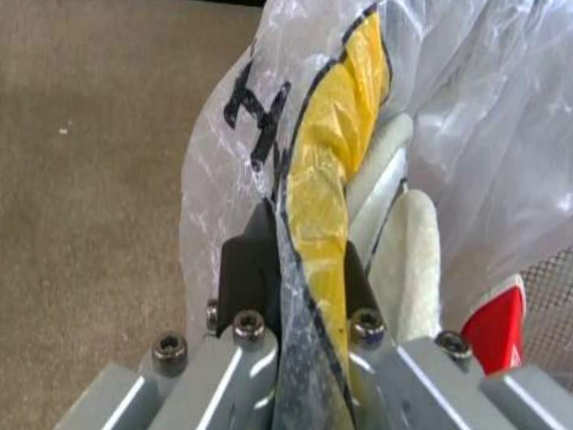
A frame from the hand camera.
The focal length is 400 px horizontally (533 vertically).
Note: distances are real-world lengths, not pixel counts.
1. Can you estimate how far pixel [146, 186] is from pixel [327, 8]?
approx. 511 mm
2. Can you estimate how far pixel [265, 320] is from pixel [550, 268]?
approx. 198 mm
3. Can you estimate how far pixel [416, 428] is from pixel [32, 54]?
approx. 801 mm
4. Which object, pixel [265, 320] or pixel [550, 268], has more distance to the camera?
pixel [550, 268]
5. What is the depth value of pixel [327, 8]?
approx. 139 mm
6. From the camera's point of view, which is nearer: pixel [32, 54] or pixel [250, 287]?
pixel [250, 287]
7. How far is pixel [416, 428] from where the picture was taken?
approx. 85 mm
